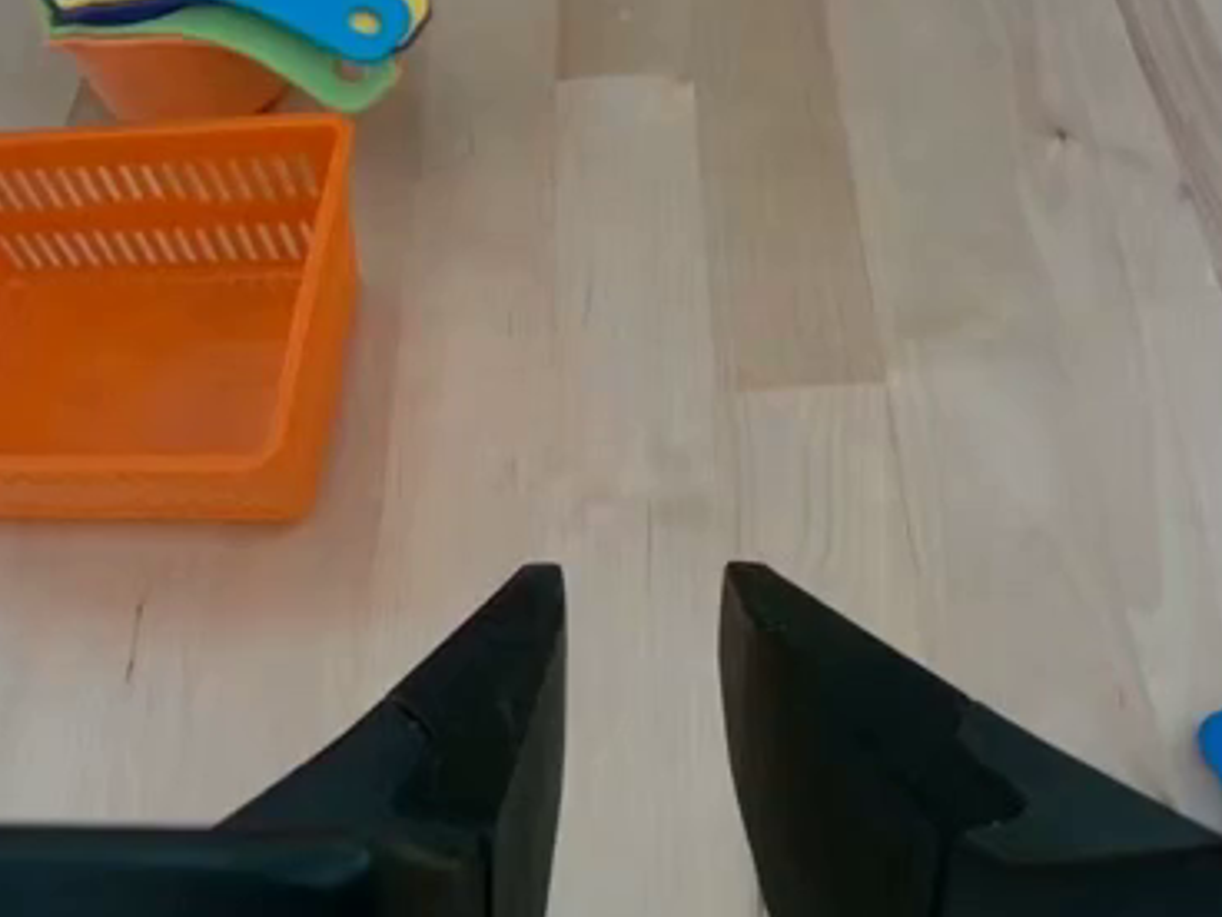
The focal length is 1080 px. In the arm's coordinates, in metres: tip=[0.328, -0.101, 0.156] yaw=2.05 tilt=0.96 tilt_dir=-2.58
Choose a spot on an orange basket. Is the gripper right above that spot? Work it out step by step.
Orange basket: pixel (58, 353)
Going straight down, the gripper lands at: (666, 910)
Error right in the image ≈ -0.185 m
Error up in the image ≈ 0.168 m
Image right, in the arm's axes = (cos(yaw), sin(yaw)) = (cos(2.05), sin(2.05)) = (-0.461, 0.887)
Image up, in the arm's axes = (-sin(yaw), cos(yaw)) = (-0.887, -0.461)
Move = error right × image right + error up × image up = -0.185 × (-0.461, 0.887) + 0.168 × (-0.887, -0.461) = (-0.064, -0.242) m
New position = tip + move = (0.328, -0.101) + (-0.064, -0.242) = (0.264, -0.343) m
Length of the move = √((-0.064)² + (-0.242)²) = 0.250 m
Lined up (within 0.02 m)? 0.250 ≥ 0.02, so no
